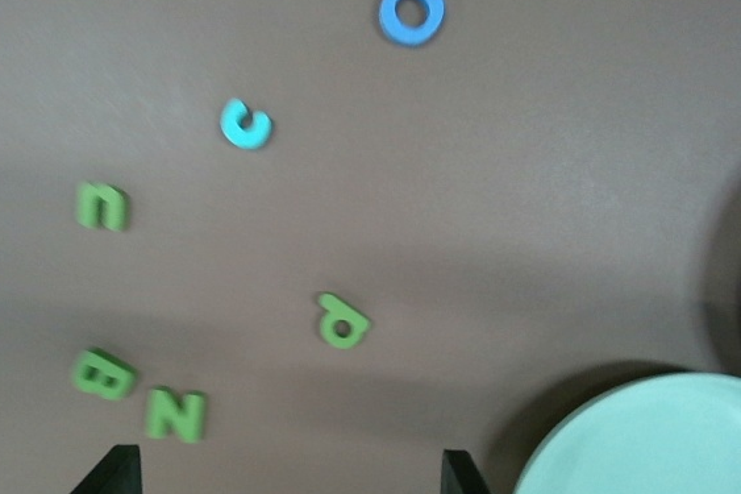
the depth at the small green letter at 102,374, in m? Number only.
0.299
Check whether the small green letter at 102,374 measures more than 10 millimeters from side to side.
yes
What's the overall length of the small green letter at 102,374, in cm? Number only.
3.5
